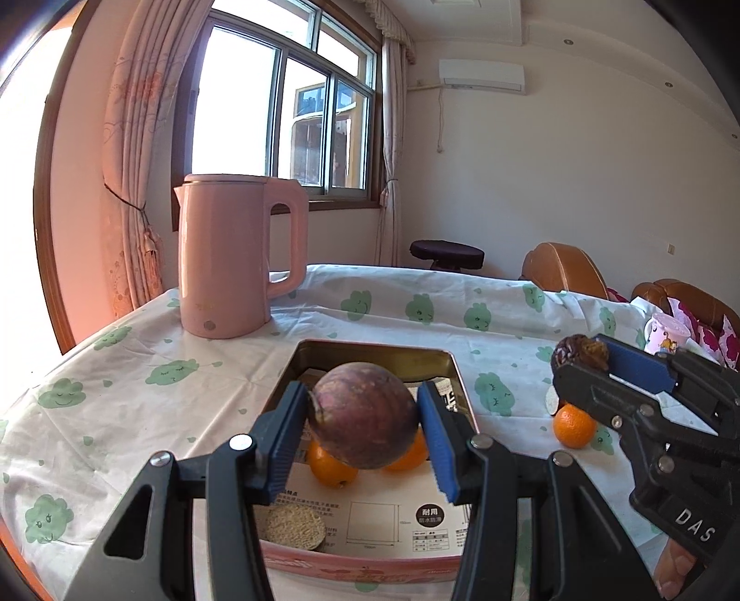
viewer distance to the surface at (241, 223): 31.5 cm.
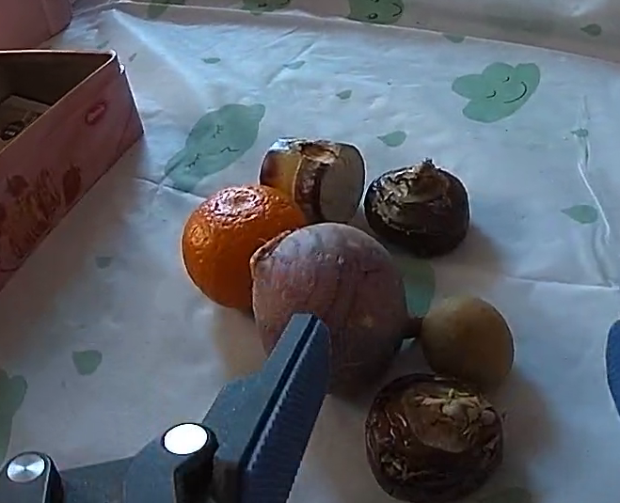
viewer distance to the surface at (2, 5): 43.9 cm.
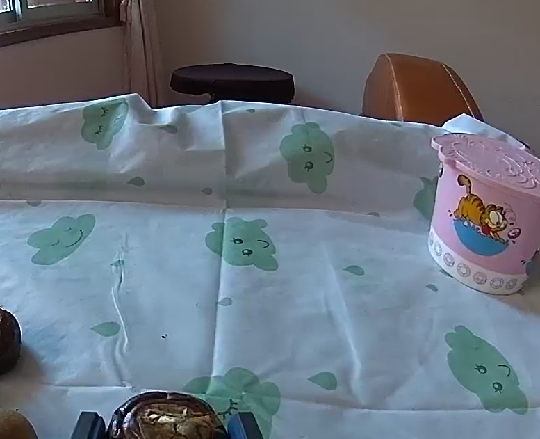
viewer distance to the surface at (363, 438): 15.6 cm.
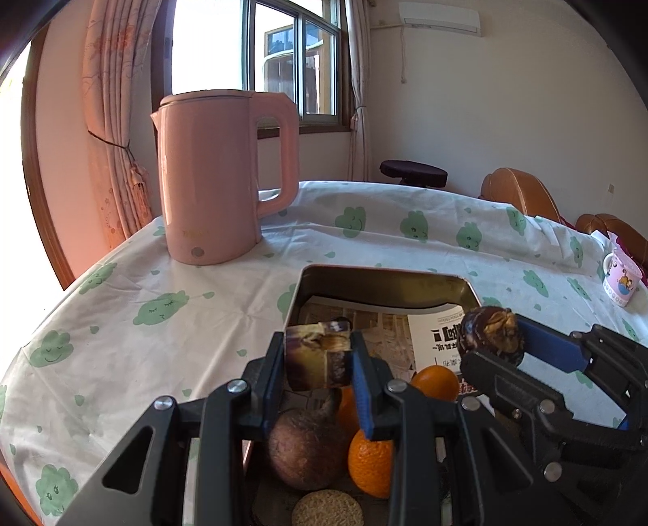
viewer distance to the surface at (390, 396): 7.2 cm.
